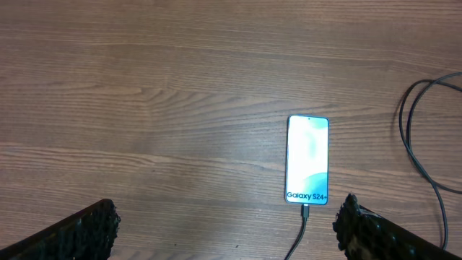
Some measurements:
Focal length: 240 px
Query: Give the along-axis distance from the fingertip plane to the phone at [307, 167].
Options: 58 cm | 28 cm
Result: 28 cm
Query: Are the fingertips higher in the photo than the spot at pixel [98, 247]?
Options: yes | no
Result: yes
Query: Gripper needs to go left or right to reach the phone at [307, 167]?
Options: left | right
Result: right
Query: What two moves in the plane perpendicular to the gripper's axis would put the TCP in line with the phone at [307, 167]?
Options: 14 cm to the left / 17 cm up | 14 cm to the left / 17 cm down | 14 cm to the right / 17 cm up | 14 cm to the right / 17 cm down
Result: 14 cm to the right / 17 cm down
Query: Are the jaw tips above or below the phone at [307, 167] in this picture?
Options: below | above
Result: below
